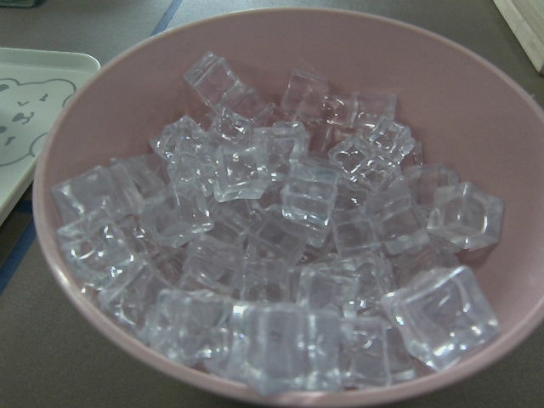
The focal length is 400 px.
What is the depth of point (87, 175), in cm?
14.4
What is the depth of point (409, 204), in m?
0.18
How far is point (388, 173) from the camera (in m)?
0.20
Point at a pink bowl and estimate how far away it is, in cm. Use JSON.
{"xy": [478, 125], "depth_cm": 19.2}
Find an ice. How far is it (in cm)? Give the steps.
Pixel: (443, 314)
Opposite edges: (419, 274), (465, 354)
Span in the image = sqrt((465 - 419)^2 + (354 - 274)^2) = 92 px
Real span: about 2.8 cm
Distance from the camera = focal length * real span / span in the image = 400 * 2.8 / 92 = 12.2 cm
